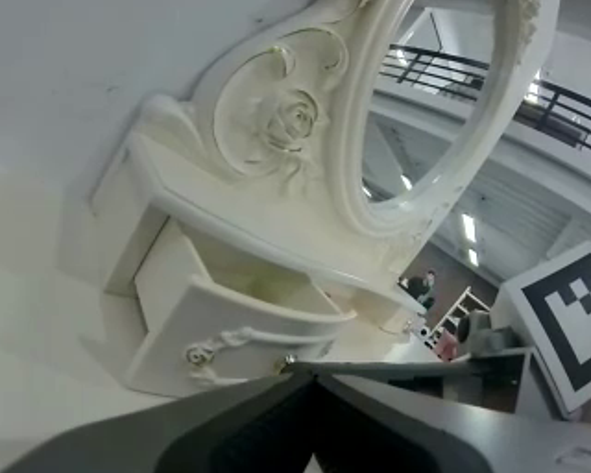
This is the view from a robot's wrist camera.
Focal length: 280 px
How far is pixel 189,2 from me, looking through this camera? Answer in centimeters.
20.6 centimeters

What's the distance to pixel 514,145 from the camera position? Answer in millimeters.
2292 millimeters

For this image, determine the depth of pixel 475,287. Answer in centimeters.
479.7 centimeters

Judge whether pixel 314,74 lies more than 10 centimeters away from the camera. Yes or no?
Yes

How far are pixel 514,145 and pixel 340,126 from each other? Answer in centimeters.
300.7 centimeters

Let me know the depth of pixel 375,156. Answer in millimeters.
3940 millimeters

